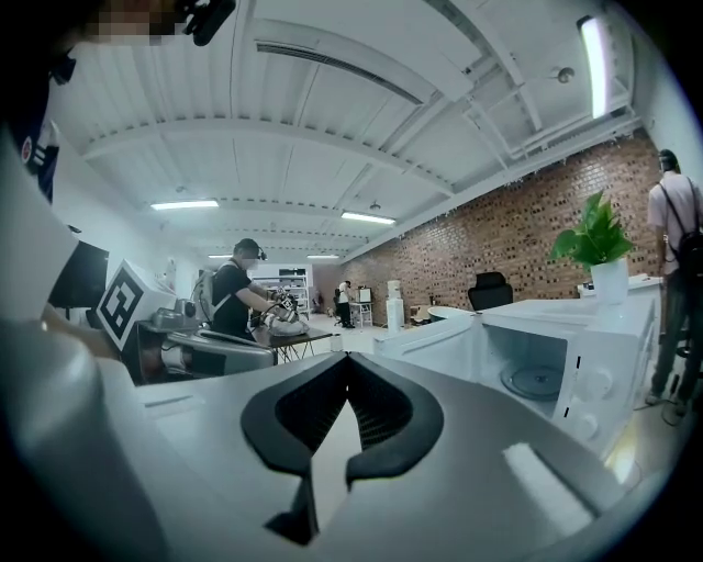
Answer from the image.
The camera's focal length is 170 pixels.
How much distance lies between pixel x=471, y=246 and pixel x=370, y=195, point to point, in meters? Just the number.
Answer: 2.033
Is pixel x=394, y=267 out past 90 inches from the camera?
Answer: Yes.
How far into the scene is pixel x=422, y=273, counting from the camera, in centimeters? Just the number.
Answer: 341.6
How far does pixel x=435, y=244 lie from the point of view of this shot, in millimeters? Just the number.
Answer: 3094
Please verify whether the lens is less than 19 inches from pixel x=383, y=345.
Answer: Yes.
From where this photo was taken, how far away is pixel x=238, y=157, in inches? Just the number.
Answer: 65.2
